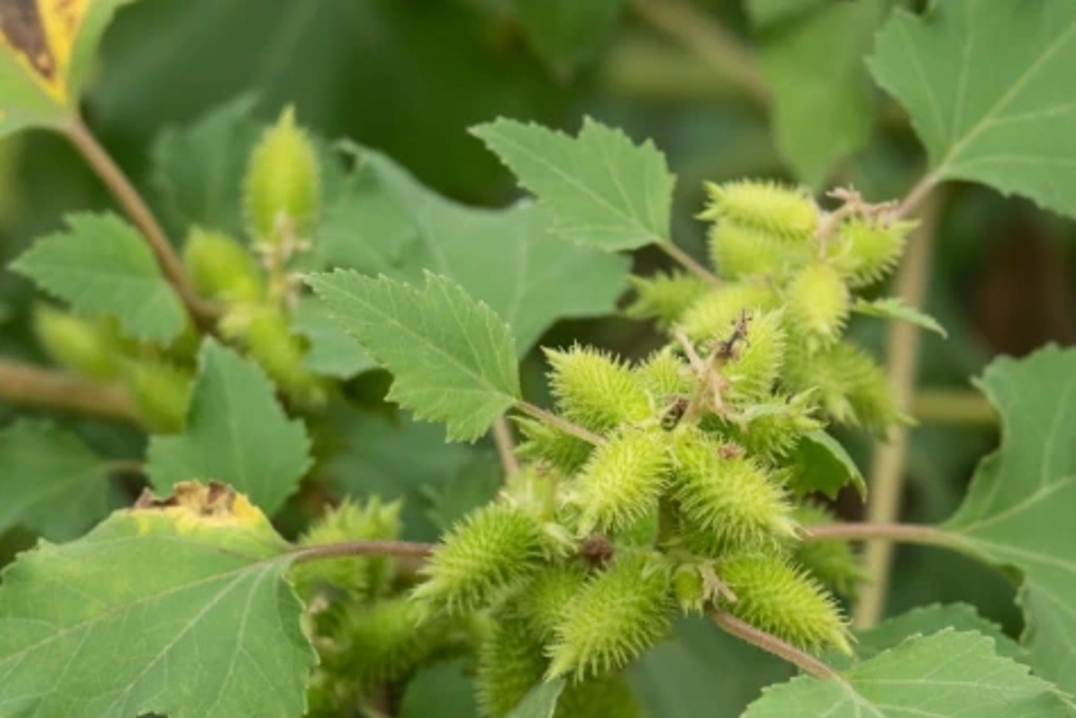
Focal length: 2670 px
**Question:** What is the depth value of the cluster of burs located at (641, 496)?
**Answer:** 374 mm, roughly.

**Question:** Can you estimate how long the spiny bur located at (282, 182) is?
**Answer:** It measures roughly 23 mm.

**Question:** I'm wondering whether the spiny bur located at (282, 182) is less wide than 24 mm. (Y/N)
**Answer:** Y

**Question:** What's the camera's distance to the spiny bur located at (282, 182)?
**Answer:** Depth: 469 mm.

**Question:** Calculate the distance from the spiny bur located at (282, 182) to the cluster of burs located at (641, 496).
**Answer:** About 127 mm, straight-line.

